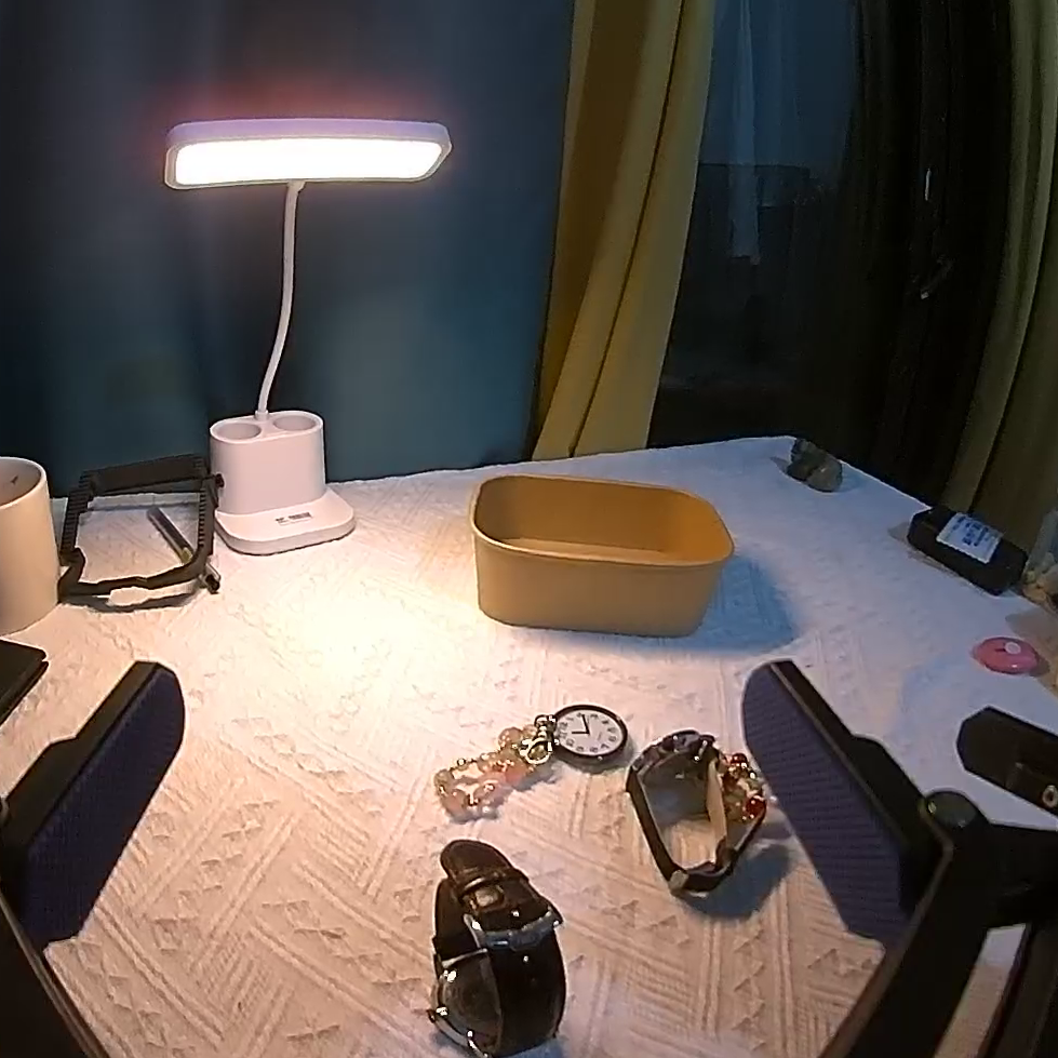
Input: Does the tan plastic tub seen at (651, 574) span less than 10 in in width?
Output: yes
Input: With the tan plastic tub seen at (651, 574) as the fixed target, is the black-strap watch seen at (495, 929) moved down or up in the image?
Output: up
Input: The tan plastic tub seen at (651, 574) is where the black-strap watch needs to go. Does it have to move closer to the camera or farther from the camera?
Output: farther
